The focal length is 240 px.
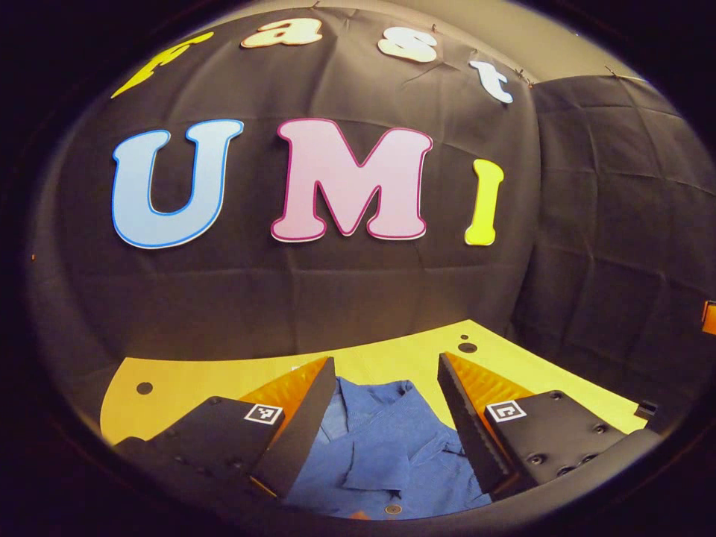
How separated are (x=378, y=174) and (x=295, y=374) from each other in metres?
0.494

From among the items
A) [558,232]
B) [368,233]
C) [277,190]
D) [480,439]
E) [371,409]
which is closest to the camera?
[480,439]

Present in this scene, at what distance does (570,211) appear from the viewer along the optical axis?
1.971 feet

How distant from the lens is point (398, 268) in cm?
57.9

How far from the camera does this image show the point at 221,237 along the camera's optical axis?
0.447 metres

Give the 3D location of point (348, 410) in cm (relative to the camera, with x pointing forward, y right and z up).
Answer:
(36.1, -2.4, -29.0)

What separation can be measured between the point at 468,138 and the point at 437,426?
2.575ft

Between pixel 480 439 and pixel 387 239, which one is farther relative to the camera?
pixel 387 239

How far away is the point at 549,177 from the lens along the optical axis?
64.2 cm

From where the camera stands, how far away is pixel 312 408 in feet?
0.321

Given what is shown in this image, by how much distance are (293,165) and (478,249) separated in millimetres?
558

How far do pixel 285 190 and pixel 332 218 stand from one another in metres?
0.124

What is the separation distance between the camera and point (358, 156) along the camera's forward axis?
0.475 meters

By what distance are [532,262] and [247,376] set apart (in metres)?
1.046

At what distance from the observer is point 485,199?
594mm

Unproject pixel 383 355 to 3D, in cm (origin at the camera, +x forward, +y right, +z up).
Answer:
(56.8, 6.2, -25.1)

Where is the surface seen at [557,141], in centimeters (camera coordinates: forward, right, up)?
(56.9, 77.8, 60.3)

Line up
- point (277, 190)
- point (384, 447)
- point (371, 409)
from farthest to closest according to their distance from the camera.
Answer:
point (277, 190) → point (371, 409) → point (384, 447)

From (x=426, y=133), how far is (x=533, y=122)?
583 mm

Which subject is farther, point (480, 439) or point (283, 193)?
point (283, 193)

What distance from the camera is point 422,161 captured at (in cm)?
51.1

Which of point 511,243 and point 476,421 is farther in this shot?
point 511,243

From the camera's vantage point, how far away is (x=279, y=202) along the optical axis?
0.466 metres
